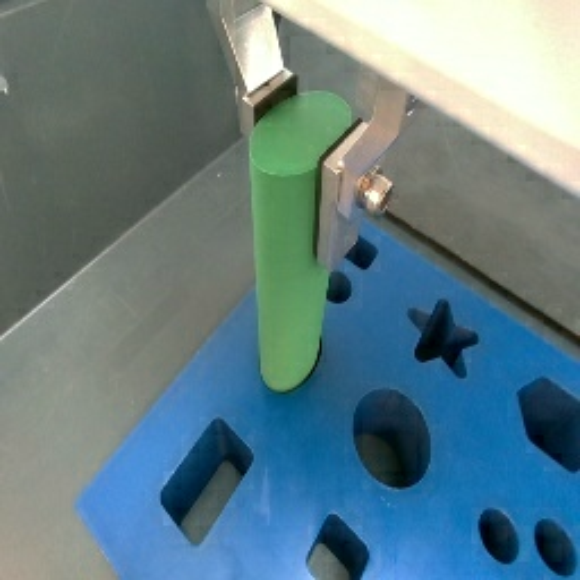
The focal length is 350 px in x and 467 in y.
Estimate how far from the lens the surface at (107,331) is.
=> Looks like 0.282 meters.
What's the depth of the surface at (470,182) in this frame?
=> It's about 0.313 meters away.
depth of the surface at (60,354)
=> Looks like 0.271 meters.
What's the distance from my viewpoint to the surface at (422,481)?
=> That's 0.183 meters.
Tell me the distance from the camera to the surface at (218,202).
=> Its depth is about 0.361 meters.
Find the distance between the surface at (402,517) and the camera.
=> Somewhere near 0.175 meters.
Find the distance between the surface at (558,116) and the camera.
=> It's about 0.062 meters away.
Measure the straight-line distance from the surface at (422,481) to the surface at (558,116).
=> I'd say 0.158 meters.
